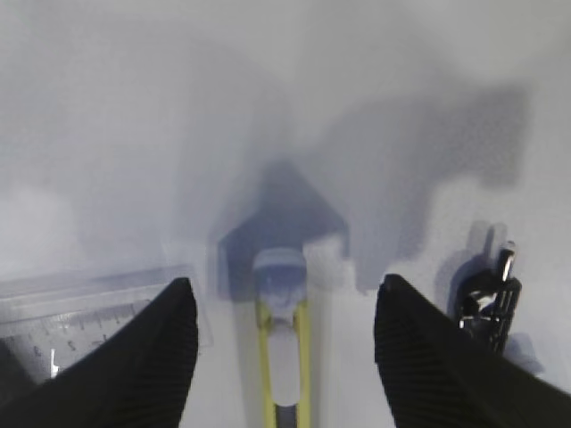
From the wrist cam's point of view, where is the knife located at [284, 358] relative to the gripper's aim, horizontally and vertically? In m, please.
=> 0.000 m right; 0.021 m down
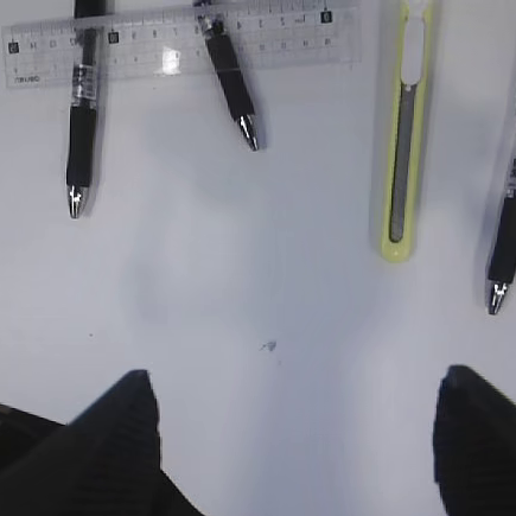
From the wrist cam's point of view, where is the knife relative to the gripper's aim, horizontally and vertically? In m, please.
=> 0.055 m right; 0.014 m up
